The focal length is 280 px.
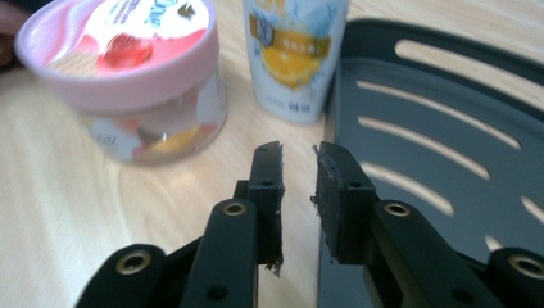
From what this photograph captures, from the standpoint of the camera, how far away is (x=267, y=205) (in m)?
0.077

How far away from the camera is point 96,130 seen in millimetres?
148

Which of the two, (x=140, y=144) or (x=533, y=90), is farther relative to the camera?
(x=533, y=90)

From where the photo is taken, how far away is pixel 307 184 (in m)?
0.170

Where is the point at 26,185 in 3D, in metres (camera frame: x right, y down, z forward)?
(-0.148, 0.019, 0.167)

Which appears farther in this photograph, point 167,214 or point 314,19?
point 167,214

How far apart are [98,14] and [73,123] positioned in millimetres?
86

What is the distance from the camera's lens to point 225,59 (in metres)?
0.243

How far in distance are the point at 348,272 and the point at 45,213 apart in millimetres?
169

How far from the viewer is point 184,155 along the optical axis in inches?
6.90

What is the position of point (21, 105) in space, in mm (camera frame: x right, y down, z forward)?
(-186, -36, 206)

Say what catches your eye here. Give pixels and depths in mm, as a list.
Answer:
- shampoo bottle (295, 51): 153 mm

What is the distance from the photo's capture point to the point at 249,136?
19.2cm

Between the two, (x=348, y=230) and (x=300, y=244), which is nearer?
(x=348, y=230)

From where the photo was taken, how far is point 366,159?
0.181 m

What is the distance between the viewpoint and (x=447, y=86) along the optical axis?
223mm

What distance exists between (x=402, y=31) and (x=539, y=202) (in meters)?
0.144

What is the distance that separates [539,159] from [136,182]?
0.848 ft
